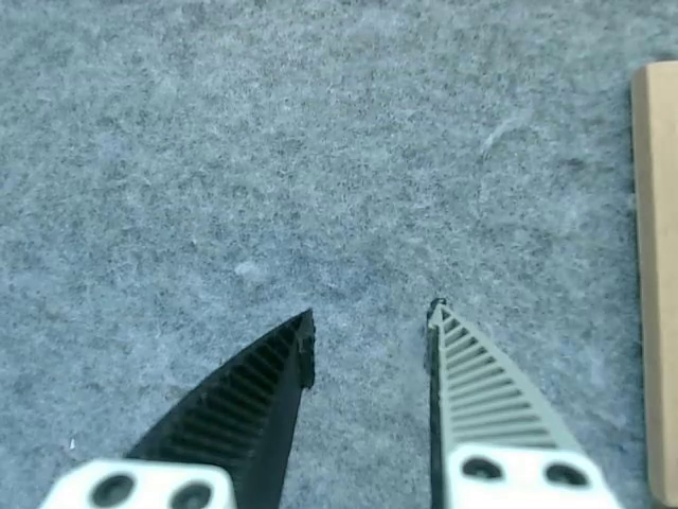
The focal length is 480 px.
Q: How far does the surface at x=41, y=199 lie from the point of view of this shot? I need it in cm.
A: 15.6 cm or so.
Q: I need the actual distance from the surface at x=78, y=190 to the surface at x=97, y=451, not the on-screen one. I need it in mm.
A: roughly 84 mm
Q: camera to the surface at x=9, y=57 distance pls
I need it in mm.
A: About 157 mm from the camera.
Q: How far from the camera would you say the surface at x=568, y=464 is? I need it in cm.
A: Roughly 7.3 cm from the viewpoint.
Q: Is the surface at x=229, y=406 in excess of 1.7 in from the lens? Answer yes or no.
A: Yes
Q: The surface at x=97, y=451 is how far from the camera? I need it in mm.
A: It's about 154 mm away.
